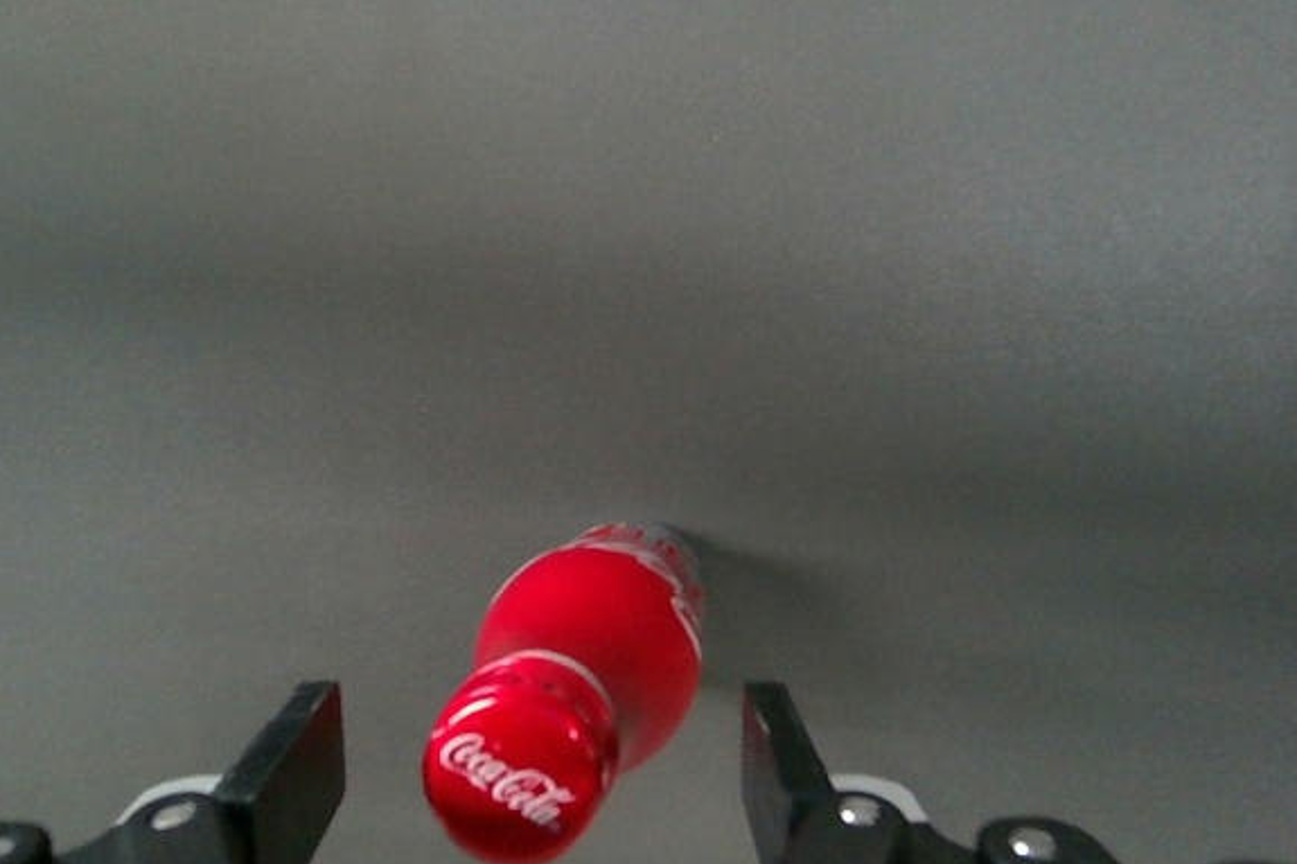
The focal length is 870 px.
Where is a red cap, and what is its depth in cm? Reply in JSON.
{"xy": [522, 750], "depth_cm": 11.5}
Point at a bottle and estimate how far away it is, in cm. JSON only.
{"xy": [583, 682], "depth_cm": 12.2}
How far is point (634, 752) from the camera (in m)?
0.145
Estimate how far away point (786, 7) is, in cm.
30.8
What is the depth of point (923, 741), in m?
0.288
